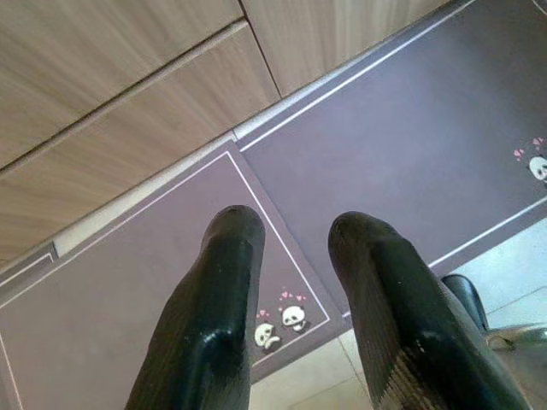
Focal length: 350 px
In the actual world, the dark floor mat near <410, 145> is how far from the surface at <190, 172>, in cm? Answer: Straight line: 44.8cm.
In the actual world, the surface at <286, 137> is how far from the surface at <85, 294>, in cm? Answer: Straight line: 55.1cm.
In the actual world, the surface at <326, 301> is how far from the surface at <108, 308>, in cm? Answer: Straight line: 46.2cm.
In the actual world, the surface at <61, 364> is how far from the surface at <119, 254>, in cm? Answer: Straight line: 26.9cm.
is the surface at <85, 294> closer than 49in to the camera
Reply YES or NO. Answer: YES.
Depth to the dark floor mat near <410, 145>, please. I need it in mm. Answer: The depth is 666mm.
